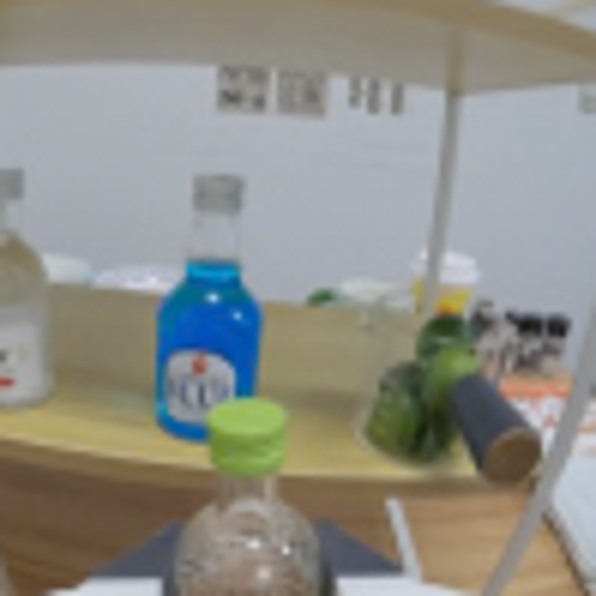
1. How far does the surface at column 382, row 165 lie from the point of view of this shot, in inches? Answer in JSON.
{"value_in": 77.0}
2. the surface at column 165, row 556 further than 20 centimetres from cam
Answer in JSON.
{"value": false}
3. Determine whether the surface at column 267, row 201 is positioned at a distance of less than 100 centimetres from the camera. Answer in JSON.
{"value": false}
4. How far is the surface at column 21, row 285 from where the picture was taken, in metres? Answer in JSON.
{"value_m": 0.181}
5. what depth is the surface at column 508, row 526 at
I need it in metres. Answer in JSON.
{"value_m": 0.385}
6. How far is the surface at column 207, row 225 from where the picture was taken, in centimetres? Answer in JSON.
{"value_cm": 18.5}
